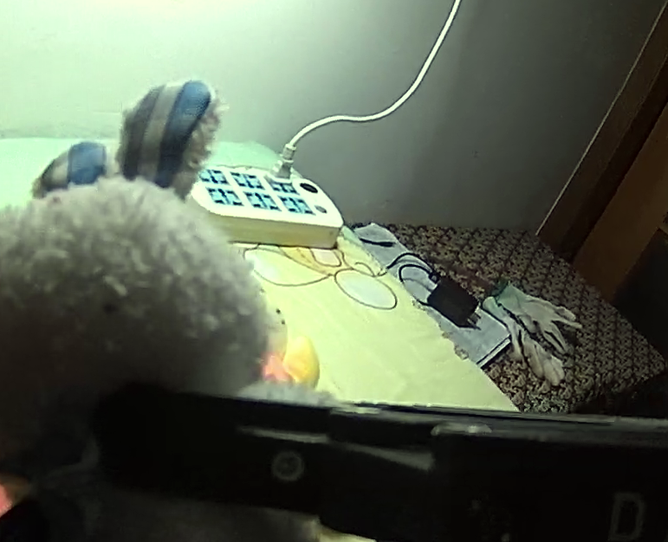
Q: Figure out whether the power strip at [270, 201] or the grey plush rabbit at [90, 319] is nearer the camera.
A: I'd say the grey plush rabbit.
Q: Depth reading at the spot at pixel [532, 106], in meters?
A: Estimated at 1.203 m.
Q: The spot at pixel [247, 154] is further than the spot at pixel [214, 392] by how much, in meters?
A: Looks like 0.692 m.
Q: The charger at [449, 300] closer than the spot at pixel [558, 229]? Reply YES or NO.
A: YES
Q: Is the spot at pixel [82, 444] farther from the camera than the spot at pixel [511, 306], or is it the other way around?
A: Probably the spot at pixel [511, 306].
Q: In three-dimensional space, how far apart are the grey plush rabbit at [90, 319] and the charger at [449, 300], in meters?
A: 0.850 m
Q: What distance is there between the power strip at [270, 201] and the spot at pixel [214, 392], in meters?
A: That's roughly 0.543 m.
